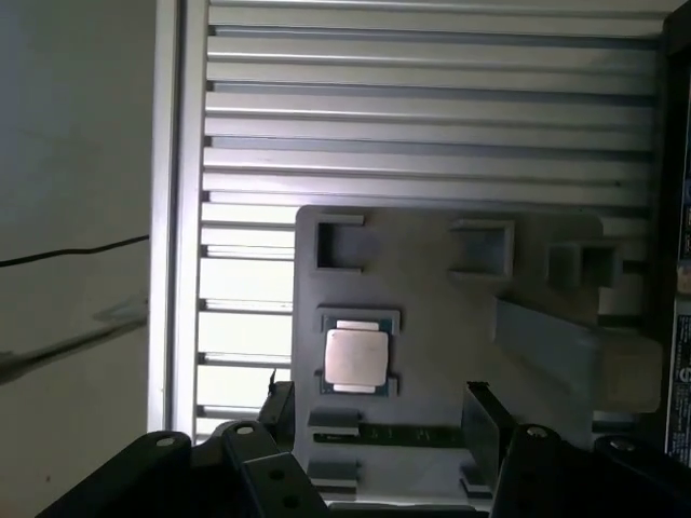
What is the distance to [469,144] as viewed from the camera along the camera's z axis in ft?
1.00

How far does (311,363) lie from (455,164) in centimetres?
17.5

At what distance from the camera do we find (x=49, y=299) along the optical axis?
1164mm

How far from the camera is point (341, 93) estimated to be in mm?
305

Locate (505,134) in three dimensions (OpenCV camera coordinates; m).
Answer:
(0.114, -0.093, 0.304)

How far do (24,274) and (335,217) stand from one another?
1261 mm

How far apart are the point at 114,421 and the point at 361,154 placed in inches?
47.17

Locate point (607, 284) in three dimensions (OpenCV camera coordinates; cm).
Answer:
(16.5, 1.3, 26.8)

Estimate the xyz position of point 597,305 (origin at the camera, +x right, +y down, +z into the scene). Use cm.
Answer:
(18.0, 3.0, 30.3)

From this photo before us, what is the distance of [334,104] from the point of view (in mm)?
305

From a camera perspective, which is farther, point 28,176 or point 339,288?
point 28,176

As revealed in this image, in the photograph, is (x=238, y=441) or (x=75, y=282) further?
(x=75, y=282)

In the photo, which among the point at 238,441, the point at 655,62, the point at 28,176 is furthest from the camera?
the point at 28,176

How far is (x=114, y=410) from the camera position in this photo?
1169 mm

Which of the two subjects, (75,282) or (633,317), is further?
(75,282)

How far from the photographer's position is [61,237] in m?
1.16

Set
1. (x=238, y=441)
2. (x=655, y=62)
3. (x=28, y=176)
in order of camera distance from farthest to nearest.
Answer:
1. (x=28, y=176)
2. (x=655, y=62)
3. (x=238, y=441)

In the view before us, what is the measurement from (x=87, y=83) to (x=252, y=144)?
1.12 metres

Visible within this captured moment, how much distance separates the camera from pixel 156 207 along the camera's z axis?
12.17 inches

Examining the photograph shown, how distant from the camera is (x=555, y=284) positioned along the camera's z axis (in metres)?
0.29

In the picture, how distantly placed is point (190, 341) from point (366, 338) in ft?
0.43

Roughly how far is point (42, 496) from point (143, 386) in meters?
0.44

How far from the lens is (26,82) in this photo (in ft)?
3.76
